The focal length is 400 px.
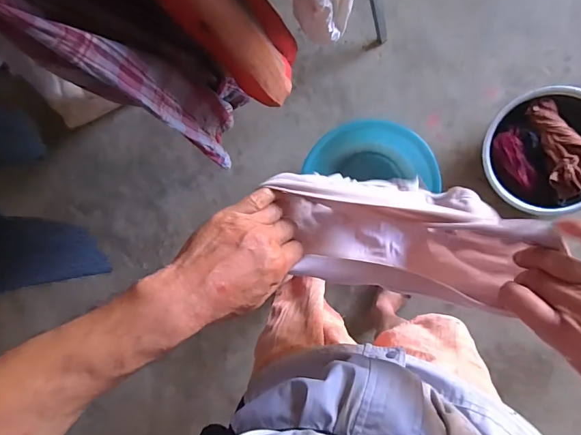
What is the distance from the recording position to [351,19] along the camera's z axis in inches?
48.10

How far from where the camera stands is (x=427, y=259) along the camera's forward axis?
1.841 ft

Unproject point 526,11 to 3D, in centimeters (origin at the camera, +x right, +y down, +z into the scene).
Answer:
(70.0, -61.3, 117.8)

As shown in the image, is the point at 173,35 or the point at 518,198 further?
the point at 518,198

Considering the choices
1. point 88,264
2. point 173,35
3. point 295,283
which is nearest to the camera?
point 173,35

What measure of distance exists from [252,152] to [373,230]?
811mm

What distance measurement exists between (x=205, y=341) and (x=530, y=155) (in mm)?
1187

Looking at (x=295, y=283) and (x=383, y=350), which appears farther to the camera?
(x=295, y=283)

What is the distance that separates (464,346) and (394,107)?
791 mm

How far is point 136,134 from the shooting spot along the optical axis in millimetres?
1392

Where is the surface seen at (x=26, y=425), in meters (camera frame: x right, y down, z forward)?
(-0.180, 0.142, 0.271)

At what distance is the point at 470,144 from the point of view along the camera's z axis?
3.972ft

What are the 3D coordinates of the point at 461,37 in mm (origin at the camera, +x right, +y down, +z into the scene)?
(521, -549, 1204)

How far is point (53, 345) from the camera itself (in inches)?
11.21

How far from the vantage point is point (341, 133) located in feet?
3.71

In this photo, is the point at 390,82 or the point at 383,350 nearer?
the point at 383,350

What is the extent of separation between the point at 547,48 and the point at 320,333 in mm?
1131

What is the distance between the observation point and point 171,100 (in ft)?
1.49

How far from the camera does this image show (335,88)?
1272mm

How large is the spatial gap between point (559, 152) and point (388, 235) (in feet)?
2.62

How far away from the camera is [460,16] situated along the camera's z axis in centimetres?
119.2

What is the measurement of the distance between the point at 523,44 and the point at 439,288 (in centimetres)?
112.4

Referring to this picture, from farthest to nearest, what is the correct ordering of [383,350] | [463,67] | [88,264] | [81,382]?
[463,67] → [88,264] → [383,350] → [81,382]
